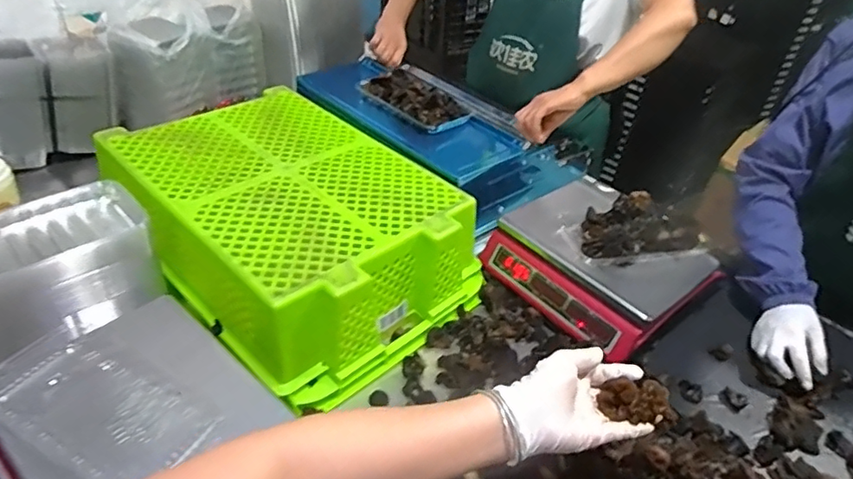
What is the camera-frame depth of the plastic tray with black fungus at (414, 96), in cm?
106.5
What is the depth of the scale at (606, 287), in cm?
92.0
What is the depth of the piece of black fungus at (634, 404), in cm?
48.4
